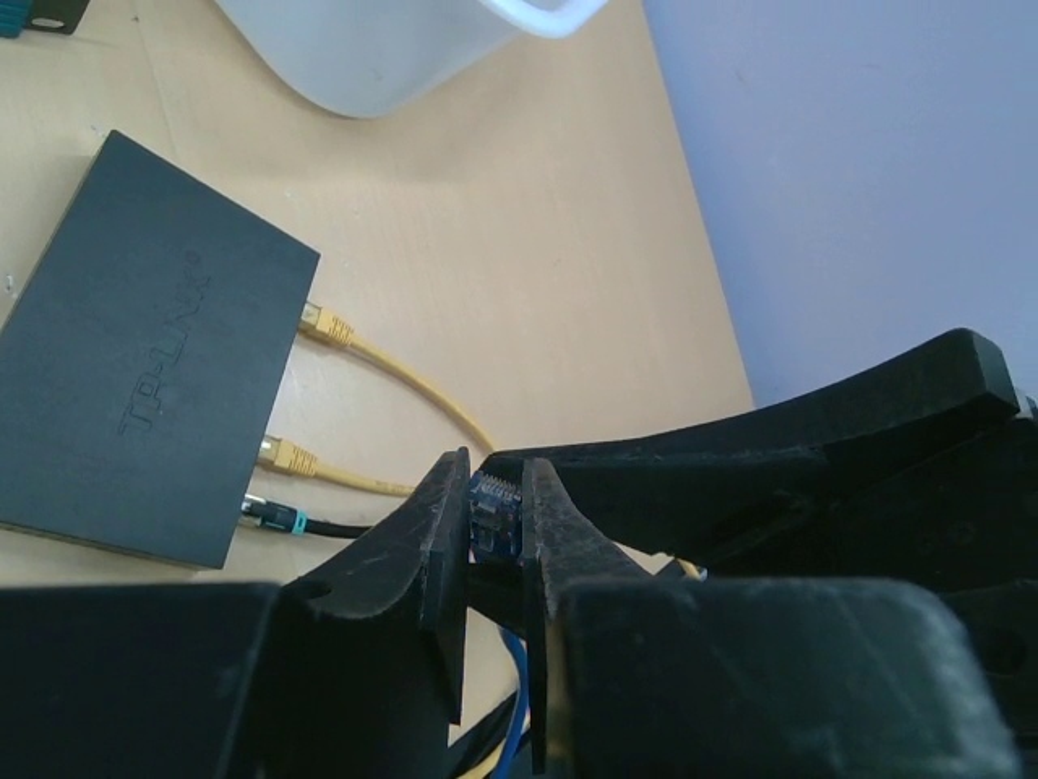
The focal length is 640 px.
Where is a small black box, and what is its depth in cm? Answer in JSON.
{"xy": [146, 340], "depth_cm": 24.9}
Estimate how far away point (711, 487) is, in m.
0.153
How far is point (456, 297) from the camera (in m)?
0.416
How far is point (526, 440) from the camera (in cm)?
43.9
